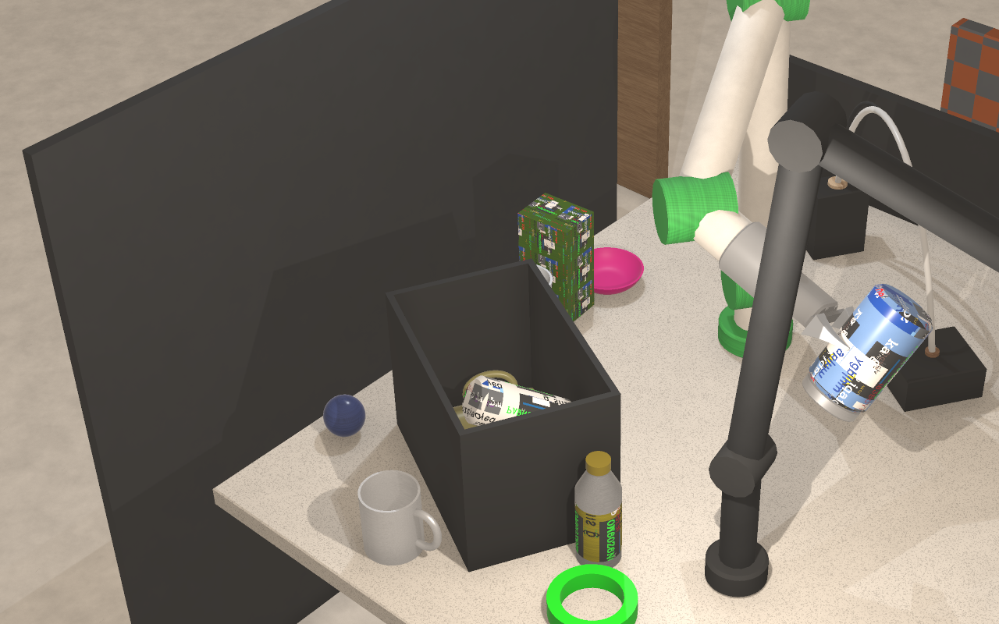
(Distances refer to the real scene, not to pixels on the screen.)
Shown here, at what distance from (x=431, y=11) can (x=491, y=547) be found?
886 mm

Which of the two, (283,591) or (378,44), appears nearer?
(378,44)

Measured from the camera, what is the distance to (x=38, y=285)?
12.525ft

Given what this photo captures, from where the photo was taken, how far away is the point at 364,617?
9.860ft

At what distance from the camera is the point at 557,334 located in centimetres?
224.6

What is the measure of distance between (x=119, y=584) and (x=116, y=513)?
56.8 centimetres

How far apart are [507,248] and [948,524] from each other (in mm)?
1054

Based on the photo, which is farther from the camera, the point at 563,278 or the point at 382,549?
the point at 563,278

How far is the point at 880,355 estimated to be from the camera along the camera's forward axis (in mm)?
2006

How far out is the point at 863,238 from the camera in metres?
2.658

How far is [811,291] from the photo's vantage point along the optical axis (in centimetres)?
205.8

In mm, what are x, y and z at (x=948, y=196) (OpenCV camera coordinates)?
(430, -110, 1697)

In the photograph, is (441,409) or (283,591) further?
(283,591)

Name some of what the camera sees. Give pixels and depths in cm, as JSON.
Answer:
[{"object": "bowl", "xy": [615, 270], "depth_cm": 265.1}, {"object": "jar", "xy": [869, 352], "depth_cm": 200.7}]

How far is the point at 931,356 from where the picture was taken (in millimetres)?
2381

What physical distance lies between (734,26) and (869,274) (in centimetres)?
58.6

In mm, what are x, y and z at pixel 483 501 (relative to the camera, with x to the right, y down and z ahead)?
(-19, 225, 2103)

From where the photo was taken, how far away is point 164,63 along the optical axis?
15.081 ft
